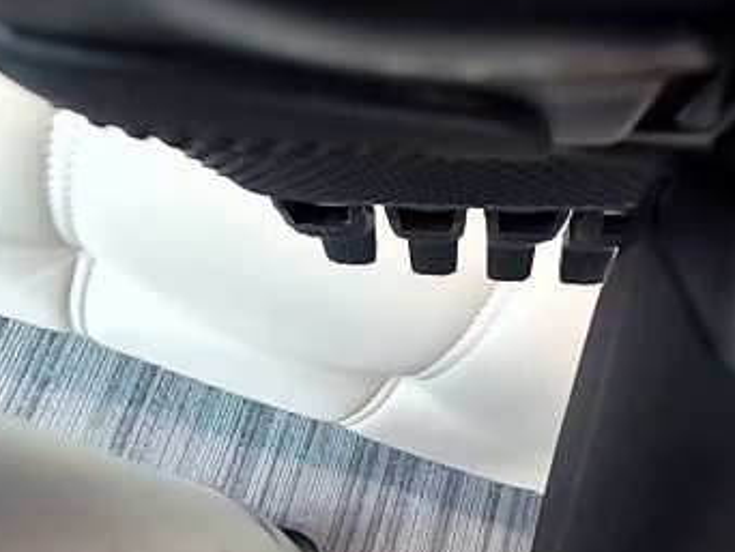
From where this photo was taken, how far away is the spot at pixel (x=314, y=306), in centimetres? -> Its depth is about 31.1 centimetres.
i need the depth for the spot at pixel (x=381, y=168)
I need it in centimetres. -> 6.9 centimetres from the camera.
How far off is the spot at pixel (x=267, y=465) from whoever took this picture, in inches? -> The depth is 24.7 inches.
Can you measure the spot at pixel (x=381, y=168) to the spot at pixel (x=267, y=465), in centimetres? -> roughly 60.0 centimetres
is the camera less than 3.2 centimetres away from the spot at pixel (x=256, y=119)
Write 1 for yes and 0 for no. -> 0
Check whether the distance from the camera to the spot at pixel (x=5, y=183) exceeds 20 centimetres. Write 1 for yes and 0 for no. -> 1
